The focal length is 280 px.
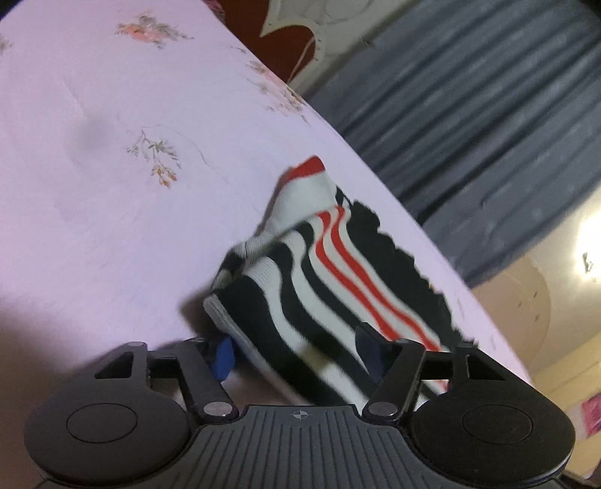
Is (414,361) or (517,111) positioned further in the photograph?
(517,111)

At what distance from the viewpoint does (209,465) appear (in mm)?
42

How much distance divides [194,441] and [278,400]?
0.254 feet

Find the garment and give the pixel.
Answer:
(319, 271)

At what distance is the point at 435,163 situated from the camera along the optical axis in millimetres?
1371

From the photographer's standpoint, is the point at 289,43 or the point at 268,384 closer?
the point at 268,384

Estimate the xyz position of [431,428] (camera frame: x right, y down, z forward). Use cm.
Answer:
(3.0, 3.9, 5.2)

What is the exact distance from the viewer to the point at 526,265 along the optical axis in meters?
1.506

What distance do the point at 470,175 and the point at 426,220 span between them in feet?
1.247

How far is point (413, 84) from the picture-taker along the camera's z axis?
3.828 feet

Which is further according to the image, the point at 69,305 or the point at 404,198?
the point at 404,198

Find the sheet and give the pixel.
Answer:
(113, 188)

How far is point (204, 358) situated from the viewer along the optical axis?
0.298ft

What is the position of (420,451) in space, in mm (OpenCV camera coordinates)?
(25, 40, 46)

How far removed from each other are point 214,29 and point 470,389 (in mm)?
524

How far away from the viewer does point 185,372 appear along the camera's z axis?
0.249ft

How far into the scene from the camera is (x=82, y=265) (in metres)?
0.080

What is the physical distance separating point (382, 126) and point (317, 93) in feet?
1.259

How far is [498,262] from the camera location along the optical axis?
4.909 feet
